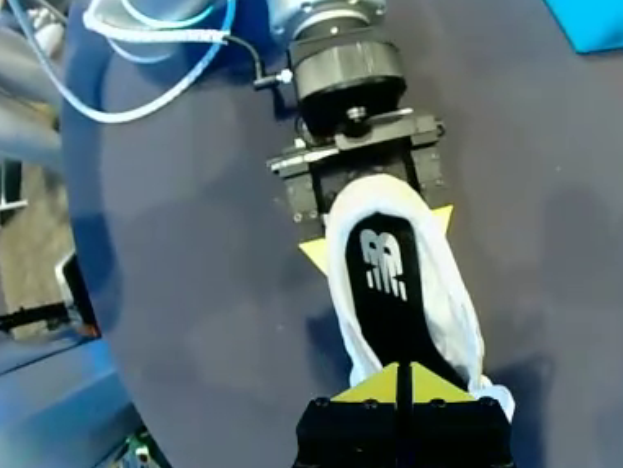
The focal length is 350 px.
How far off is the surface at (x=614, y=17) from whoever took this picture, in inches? Roughly 7.2in from the viewpoint.
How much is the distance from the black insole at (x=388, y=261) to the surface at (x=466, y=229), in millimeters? The distance is about 87mm.
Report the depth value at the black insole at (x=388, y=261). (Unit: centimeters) I'd estimate 25.9cm.
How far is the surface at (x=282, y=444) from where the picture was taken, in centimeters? The camera is 31.7cm from the surface at (x=282, y=444).
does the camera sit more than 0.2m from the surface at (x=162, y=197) Yes
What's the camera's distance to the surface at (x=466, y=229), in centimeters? Its depth is about 28.6cm.
